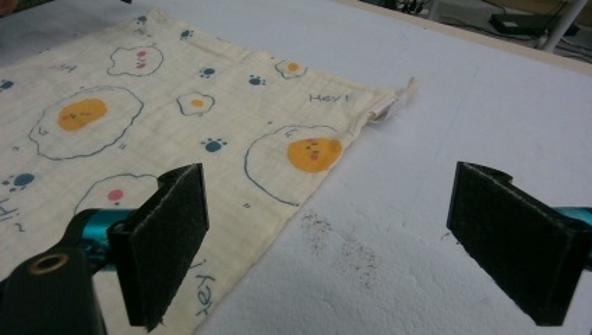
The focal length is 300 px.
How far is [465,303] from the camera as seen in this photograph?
0.148m

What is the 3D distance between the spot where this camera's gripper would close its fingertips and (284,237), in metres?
0.067

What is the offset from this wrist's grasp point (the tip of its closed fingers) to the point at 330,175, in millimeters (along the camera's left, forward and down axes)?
(-14, 87, -1)

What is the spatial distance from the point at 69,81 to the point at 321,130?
0.225 metres

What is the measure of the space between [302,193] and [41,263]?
0.141 m

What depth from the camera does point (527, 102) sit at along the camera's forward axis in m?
0.256

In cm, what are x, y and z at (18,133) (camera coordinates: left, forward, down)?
(20.1, 21.8, -2.4)

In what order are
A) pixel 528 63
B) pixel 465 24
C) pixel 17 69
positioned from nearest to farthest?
1. pixel 17 69
2. pixel 528 63
3. pixel 465 24

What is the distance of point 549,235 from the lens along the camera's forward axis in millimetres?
63

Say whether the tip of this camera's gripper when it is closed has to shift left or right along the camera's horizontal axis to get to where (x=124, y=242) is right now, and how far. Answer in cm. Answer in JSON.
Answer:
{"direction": "left", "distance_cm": 4.4}

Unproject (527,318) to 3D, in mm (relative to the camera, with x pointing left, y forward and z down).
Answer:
(-110, 144, 73)

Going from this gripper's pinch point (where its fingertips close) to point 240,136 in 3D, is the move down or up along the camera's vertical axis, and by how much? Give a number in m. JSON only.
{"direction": "up", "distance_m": 0.029}

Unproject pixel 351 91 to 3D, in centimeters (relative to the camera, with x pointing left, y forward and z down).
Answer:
(-4.8, 26.1, -6.5)

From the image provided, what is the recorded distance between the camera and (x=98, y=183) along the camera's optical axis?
7.50 inches

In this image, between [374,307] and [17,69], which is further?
[17,69]

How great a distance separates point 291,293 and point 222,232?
51 millimetres

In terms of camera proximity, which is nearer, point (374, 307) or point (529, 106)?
point (374, 307)

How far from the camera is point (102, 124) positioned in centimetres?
22.6

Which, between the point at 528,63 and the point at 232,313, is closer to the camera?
the point at 232,313

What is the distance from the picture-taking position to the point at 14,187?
187mm

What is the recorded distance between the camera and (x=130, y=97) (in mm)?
249

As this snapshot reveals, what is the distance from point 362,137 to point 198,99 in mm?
135

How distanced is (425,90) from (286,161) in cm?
14.7

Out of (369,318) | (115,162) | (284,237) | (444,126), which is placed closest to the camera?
(369,318)

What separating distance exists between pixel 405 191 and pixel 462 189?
0.103m

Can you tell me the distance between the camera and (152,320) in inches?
2.68

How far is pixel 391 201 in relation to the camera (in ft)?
0.612
